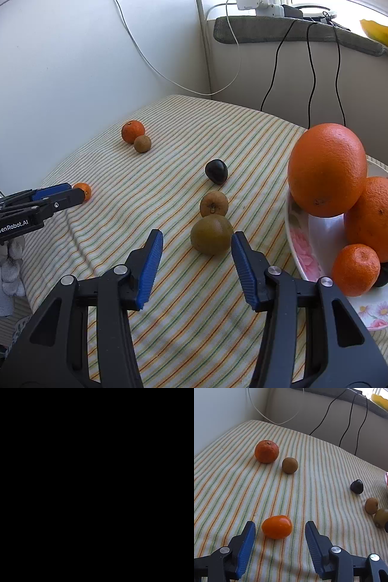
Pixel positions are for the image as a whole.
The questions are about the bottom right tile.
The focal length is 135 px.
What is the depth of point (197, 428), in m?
0.165
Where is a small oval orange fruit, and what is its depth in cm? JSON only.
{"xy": [276, 527], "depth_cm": 11.9}
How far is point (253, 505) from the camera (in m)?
0.149
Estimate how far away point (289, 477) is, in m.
0.200
